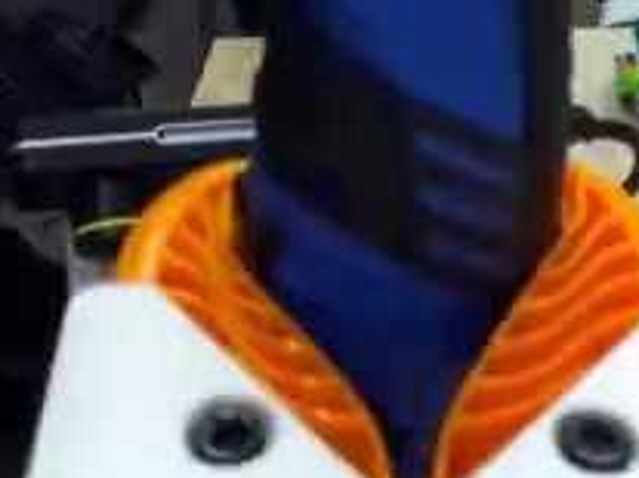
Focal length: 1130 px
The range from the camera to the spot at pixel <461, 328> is 166 millimeters.
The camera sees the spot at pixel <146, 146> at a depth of 276 millimeters.
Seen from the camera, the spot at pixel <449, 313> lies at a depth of 165 millimeters.
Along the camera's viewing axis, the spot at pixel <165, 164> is 278 millimeters out.
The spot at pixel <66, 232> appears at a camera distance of 290 millimeters.
